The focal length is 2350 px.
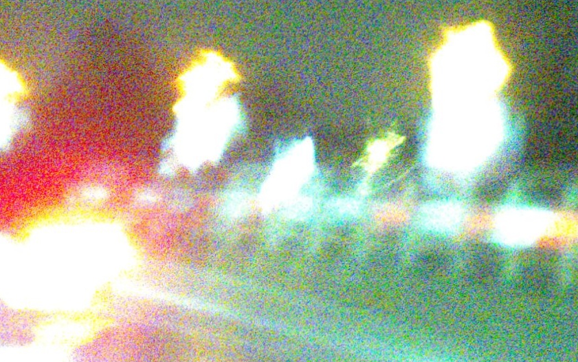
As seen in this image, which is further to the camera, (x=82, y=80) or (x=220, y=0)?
(x=82, y=80)

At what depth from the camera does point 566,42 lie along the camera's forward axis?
80.0 feet

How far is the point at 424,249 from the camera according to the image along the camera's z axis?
25.0 m

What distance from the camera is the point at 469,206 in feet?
80.7

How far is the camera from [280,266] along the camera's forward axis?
31893mm

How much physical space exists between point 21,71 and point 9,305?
93.0 ft

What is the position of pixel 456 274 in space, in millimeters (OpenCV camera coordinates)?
(1752, 963, 24563)

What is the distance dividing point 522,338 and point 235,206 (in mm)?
11436

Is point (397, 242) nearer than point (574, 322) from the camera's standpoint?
No

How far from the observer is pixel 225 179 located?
1259 inches

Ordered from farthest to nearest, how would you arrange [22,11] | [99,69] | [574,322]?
[22,11] > [99,69] > [574,322]

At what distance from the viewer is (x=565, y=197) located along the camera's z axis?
24.4 m

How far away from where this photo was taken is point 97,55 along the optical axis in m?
39.3

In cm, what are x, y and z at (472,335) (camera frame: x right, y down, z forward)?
(191, 160, 2453)

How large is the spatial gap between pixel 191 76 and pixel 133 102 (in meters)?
0.89

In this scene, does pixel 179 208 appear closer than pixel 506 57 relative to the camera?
No

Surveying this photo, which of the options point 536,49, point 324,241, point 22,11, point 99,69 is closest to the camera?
point 536,49

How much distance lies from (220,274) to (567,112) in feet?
28.3

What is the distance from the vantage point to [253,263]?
31979mm

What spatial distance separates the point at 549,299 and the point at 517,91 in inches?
112

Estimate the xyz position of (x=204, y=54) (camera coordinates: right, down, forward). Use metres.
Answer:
(-1.14, -1.71, 31.94)

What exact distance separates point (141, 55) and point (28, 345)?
93.8 feet

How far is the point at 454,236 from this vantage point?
965 inches
